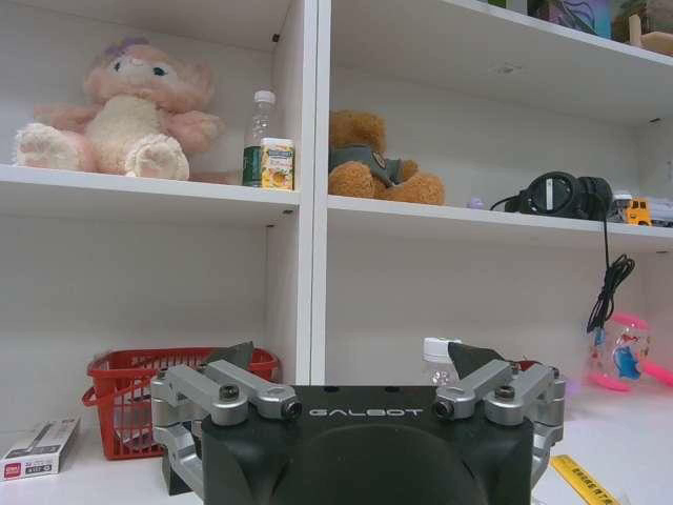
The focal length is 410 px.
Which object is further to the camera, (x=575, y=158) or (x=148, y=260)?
(x=575, y=158)

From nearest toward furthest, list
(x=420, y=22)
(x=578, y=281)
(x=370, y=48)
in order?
(x=420, y=22) → (x=370, y=48) → (x=578, y=281)

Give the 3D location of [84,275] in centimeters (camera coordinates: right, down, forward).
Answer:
(-39.7, 3.1, 65.7)

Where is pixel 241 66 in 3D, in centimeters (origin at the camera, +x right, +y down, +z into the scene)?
(-16.8, -35.3, 76.4)

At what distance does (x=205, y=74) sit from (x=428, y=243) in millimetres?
528

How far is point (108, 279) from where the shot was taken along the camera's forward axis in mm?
668

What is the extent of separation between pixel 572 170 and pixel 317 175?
31.05 inches

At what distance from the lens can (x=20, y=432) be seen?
60.5cm

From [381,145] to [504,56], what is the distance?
1.000ft

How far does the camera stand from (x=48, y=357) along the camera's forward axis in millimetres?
633

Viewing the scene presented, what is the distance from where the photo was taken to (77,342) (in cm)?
64.7

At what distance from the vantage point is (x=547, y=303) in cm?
95.7

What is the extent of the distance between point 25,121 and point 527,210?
2.857 ft

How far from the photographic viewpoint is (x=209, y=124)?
23.75 inches

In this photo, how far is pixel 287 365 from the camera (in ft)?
1.836

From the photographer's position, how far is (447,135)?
0.905 m

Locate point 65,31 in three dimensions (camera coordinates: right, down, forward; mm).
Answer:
(-439, -371, 673)

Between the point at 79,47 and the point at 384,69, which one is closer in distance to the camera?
the point at 79,47

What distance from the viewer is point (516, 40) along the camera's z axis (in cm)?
73.2

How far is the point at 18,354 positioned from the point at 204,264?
304mm

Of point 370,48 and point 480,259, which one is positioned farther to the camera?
point 480,259

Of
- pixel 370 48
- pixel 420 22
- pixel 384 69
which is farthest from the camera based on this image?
pixel 384 69

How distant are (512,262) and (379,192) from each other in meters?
0.427
